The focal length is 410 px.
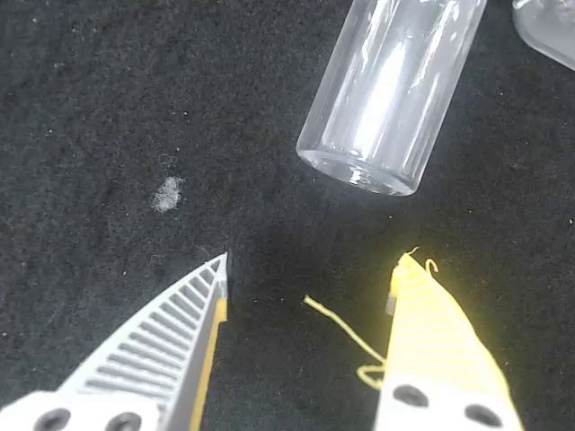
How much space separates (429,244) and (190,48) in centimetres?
11.9

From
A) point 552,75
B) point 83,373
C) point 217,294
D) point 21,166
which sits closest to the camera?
point 83,373

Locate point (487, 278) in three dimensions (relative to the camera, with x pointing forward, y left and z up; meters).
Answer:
(0.167, -0.086, -0.028)

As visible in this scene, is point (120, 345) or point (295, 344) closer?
point (120, 345)

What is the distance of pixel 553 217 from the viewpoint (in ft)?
0.563

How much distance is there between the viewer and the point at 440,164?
164 mm

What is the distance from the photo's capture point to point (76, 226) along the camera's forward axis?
0.145m

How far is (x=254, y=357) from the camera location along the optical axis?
15.3cm

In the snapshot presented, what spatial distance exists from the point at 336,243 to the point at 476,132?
0.243 feet

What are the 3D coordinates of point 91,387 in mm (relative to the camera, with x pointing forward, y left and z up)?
(78, 35, -34)

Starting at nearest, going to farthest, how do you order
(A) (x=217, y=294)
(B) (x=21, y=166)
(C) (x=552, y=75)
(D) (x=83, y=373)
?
(D) (x=83, y=373), (A) (x=217, y=294), (B) (x=21, y=166), (C) (x=552, y=75)

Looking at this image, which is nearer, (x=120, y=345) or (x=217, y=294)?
(x=120, y=345)

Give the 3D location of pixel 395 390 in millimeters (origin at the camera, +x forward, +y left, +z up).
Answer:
(76, -22, -34)

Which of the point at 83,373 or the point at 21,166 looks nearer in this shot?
the point at 83,373

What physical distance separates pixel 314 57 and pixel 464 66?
0.063m

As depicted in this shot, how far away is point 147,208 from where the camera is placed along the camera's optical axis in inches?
5.84

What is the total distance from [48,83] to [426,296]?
5.62 inches

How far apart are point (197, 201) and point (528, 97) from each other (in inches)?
5.62

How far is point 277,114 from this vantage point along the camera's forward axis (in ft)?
0.510

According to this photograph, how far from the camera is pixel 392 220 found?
16.1 cm

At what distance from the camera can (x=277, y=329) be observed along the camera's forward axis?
0.155m

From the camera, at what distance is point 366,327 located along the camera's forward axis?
0.522 ft

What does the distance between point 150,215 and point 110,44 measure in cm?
6.3
